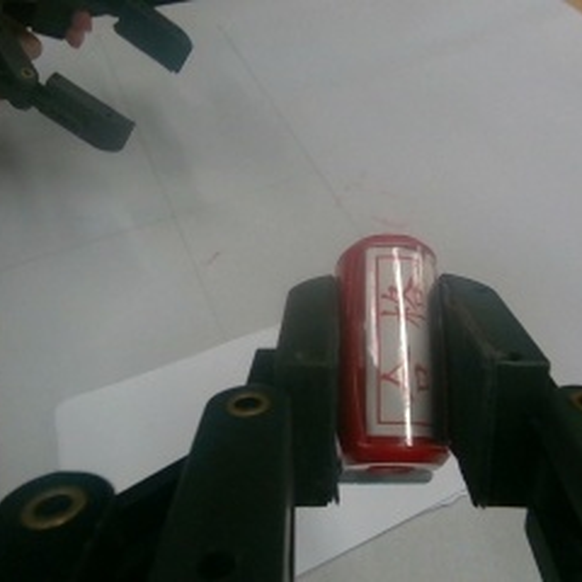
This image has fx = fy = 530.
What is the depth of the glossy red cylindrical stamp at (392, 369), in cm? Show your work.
Real size ≈ 4.4 cm
Endpoints: (390, 236), (394, 476)
Size in pixels = sqrt((394 - 390)^2 + (476 - 236)^2) = 240 px
Distance = focal length * real size / size in pixels = 530 * 4.4 / 240 = 9.7 cm
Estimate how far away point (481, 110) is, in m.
0.371
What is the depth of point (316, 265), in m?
0.285
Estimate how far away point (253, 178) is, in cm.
32.3
